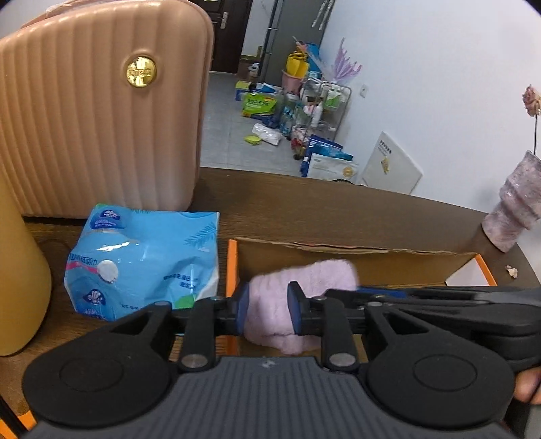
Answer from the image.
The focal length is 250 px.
**Question:** depth check: the cardboard box at (371, 266) vs the lilac towel at (270, 309), which is farther
Answer in JSON.
**Answer:** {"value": "cardboard box"}

**Question:** From this vantage point, how far off is the point at (109, 335) (cm)? No need to be exact. Answer in JSON.
**Answer:** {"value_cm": 6}

**Question:** Tell me whether the point at (94, 394) is closer to the camera than the point at (439, 205). Answer in JSON.
**Answer:** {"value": true}

